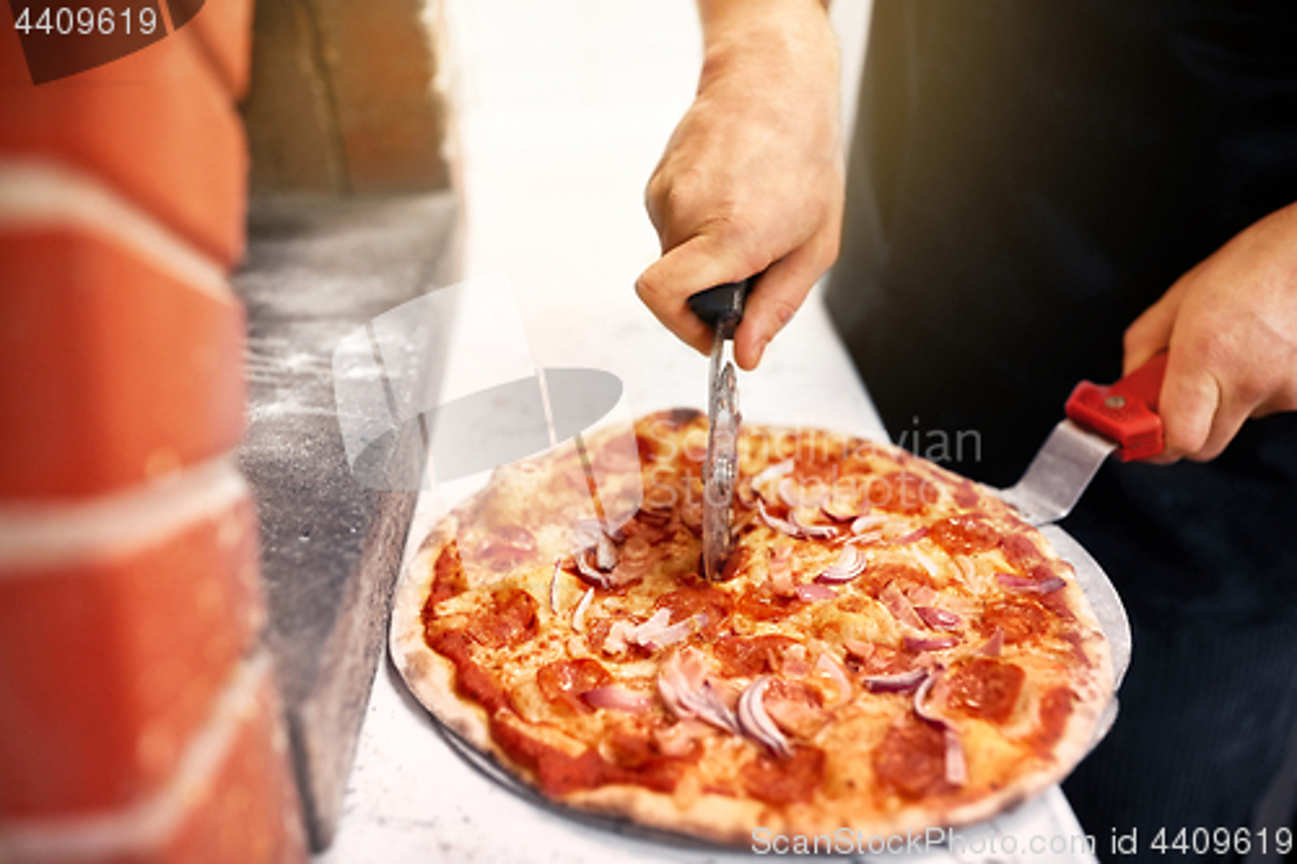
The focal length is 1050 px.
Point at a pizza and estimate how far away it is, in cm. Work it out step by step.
Position in the image: (766, 655)
Edges: (398, 603), (1108, 670)
Span in the image = √((1108 − 398)² + (670 − 603)²) = 713 px
Actual span ≈ 30.5 cm
Depth = focal length × actual span ÷ span in the image = 1050 × 30.5 ÷ 713 = 44.9 cm
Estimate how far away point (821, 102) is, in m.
0.538
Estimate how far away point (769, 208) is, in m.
0.502
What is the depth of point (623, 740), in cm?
40.0
